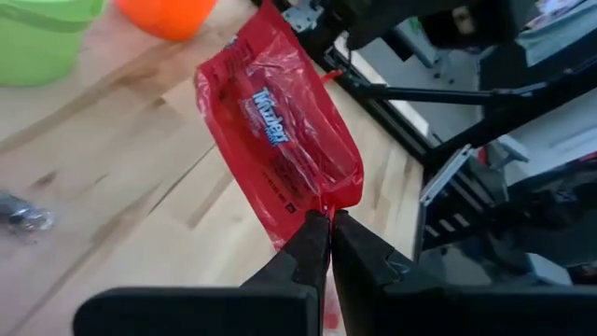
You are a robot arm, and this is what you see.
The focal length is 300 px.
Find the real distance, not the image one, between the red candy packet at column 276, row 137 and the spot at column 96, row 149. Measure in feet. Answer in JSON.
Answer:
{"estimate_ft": 0.9}
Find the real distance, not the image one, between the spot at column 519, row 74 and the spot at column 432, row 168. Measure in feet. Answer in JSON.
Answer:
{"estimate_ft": 13.2}
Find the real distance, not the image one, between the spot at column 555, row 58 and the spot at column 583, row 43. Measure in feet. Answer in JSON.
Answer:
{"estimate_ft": 0.8}
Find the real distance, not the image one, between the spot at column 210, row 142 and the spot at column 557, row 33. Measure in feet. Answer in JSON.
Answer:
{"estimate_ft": 15.8}
